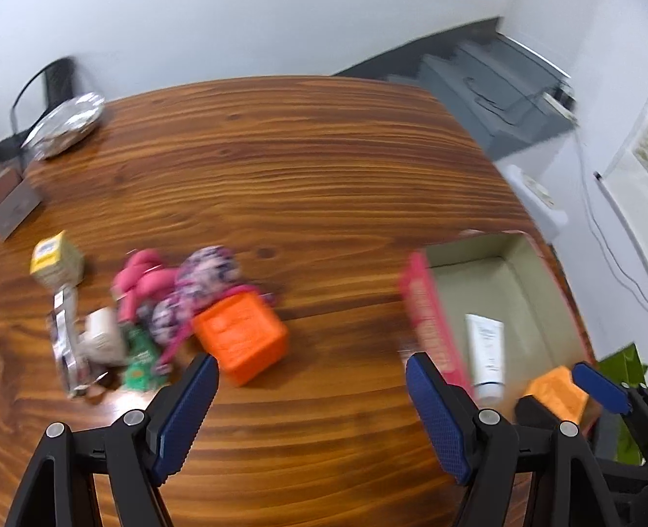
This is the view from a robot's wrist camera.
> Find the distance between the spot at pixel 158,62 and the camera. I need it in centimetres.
131.8 cm.
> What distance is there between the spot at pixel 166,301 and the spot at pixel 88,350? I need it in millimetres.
94 mm.
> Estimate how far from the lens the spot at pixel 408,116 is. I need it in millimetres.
545 mm.
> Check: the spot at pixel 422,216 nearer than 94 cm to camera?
Yes.
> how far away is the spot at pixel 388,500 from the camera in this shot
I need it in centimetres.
19.2 cm.
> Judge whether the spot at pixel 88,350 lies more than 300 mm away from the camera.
No.
